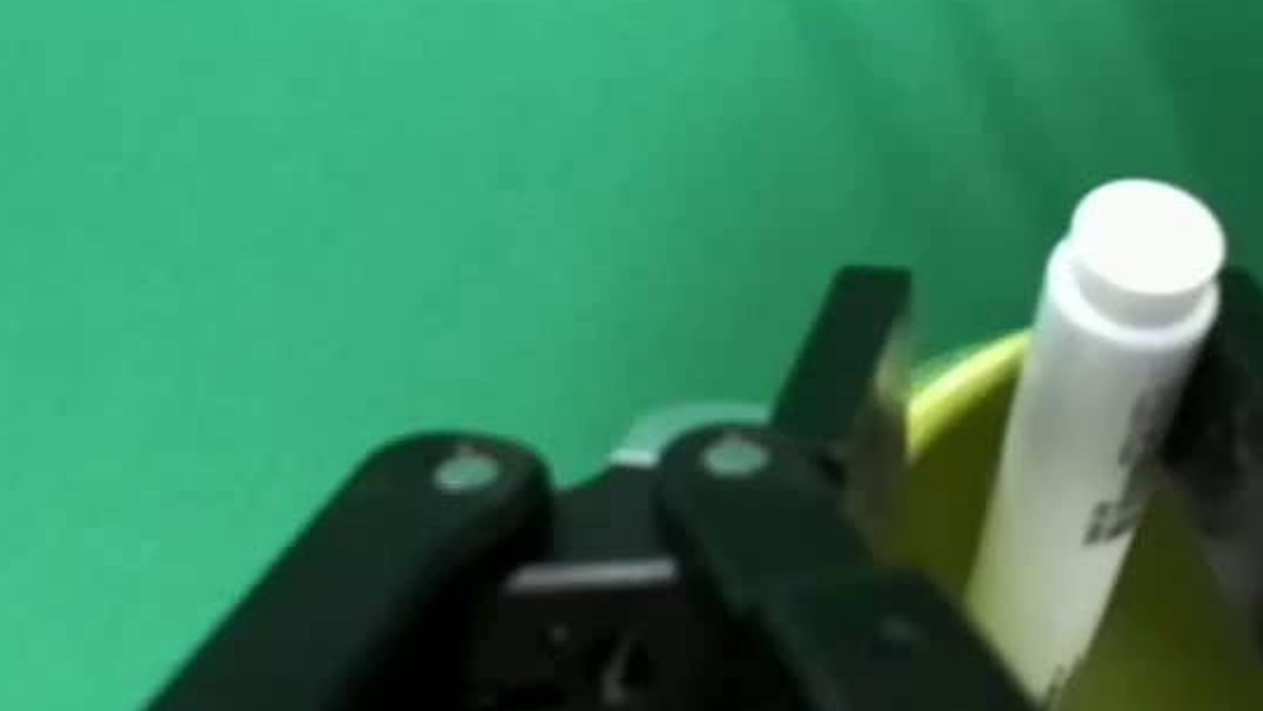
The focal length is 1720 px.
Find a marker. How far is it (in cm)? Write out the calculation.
Location: (1125, 303)
Endpoints: (1010, 410), (1149, 461)
Size in pixels = √((1149 - 1010)² + (461 - 410)²) = 148 px
True size ≈ 1.3 cm
Distance from the camera = focal length × true size / size in pixels = 1720 × 1.3 / 148 = 15.1 cm
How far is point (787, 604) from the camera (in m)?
0.10
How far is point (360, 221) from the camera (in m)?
0.26
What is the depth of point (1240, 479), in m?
0.15
